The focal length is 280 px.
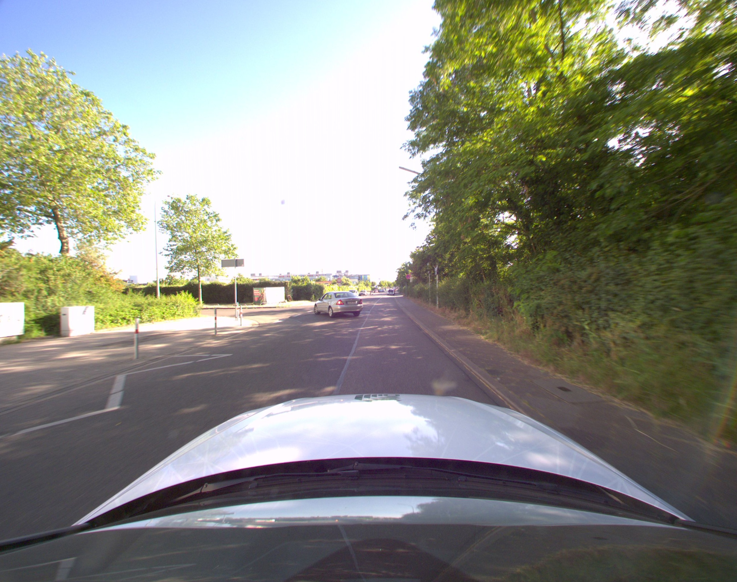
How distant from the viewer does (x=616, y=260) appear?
4.25 meters

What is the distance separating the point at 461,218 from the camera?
6860mm

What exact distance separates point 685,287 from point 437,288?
12641 millimetres

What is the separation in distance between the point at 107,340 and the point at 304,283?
123 ft

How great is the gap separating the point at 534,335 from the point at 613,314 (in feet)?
6.52

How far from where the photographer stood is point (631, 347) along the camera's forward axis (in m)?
3.94

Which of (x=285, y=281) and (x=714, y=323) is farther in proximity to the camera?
(x=285, y=281)

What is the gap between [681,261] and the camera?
131 inches

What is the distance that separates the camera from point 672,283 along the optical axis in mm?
3398

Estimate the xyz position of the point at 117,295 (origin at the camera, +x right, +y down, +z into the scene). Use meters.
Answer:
(-13.87, 0.33, 14.91)

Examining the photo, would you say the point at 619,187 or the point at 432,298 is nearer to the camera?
the point at 619,187

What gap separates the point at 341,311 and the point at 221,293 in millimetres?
28060

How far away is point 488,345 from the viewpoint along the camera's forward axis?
21.9ft

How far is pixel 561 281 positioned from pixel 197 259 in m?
30.5

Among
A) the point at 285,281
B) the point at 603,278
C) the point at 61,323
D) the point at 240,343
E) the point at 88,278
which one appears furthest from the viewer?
the point at 285,281

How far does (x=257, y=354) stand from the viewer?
21.3ft

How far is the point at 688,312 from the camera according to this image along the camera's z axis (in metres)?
3.16

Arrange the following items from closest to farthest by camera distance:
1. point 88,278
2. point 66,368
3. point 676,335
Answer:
point 676,335 < point 66,368 < point 88,278

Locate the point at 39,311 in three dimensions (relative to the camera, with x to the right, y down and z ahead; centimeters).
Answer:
(-1176, 77, 971)

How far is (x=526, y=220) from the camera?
9.86 metres

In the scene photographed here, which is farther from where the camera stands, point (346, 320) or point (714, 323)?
point (346, 320)

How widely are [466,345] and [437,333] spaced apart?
6.38 ft

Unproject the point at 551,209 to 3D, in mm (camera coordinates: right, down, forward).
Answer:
(5564, -2466, 8642)
